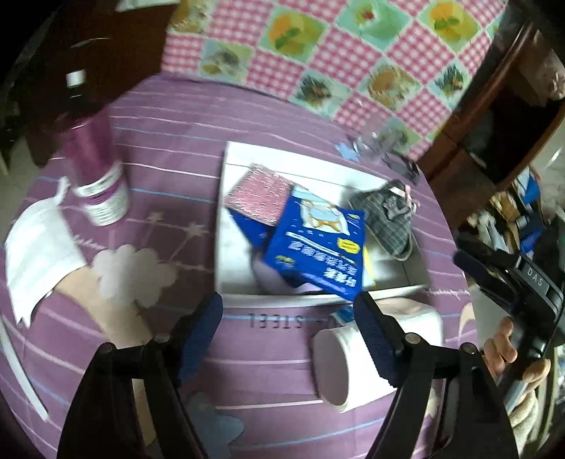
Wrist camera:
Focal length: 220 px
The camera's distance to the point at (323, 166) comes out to 31 cm.
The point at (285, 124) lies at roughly 41 cm from the camera.
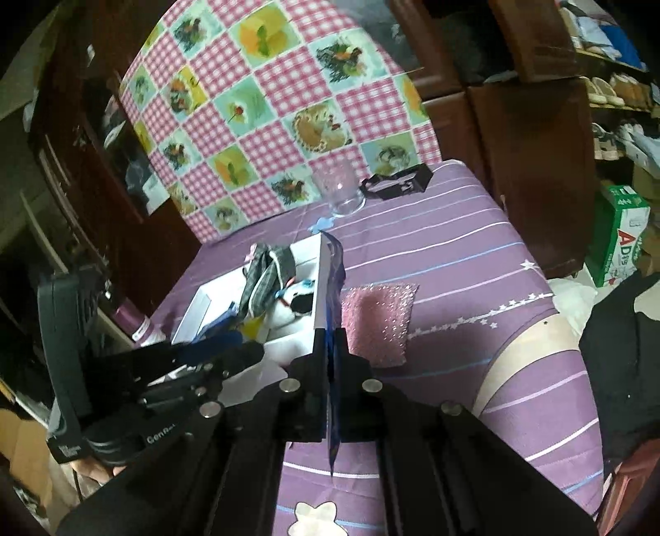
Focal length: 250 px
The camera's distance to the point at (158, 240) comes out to 87 cm.
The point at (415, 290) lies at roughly 26 cm from the camera.
